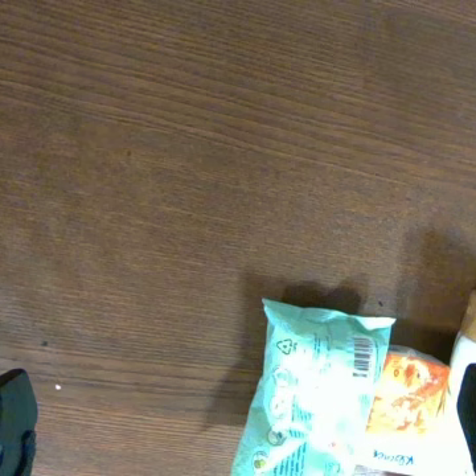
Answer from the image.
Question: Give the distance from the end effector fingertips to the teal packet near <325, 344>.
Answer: ~161 mm

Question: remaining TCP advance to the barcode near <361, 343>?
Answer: ~130 mm

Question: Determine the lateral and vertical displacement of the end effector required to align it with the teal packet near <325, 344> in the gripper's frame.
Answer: right by 44 mm and down by 91 mm

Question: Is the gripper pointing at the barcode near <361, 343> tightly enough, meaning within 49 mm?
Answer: nope

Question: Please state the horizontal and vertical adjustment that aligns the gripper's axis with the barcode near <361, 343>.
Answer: right by 67 mm and down by 94 mm

